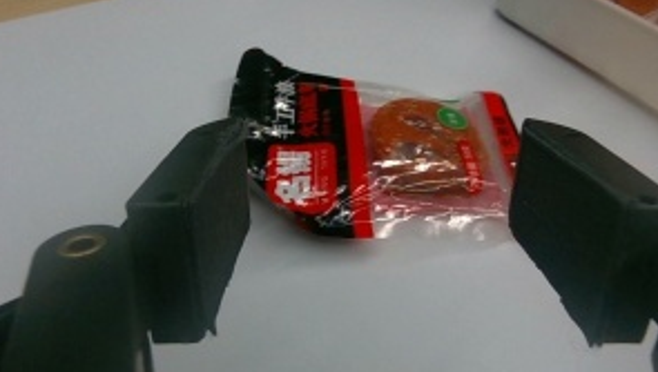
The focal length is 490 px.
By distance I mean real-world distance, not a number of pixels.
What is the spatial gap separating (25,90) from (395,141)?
19.2 centimetres

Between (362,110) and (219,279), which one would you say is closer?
(219,279)

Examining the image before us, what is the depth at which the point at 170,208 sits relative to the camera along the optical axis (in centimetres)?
7.5

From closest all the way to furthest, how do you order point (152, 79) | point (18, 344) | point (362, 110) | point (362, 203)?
point (18, 344) < point (362, 203) < point (362, 110) < point (152, 79)

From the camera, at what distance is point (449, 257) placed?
0.712 feet

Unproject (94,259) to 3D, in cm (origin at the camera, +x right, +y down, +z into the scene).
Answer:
(-3.4, 1.1, 7.2)

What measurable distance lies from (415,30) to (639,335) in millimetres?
298

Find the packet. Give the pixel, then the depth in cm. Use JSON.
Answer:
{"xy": [375, 157], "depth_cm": 22.9}

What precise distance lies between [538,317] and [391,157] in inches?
3.76

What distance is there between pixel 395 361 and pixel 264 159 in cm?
10.7

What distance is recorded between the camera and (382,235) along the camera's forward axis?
0.215 metres

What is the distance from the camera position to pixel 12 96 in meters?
0.250

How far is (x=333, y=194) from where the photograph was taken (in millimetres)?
215

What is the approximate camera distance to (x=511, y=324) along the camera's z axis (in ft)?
0.651

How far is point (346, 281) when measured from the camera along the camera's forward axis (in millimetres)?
202

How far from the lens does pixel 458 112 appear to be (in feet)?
0.830

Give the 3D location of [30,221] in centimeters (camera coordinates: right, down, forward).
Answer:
(-12.2, 1.5, 20.3)

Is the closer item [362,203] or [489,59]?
[362,203]
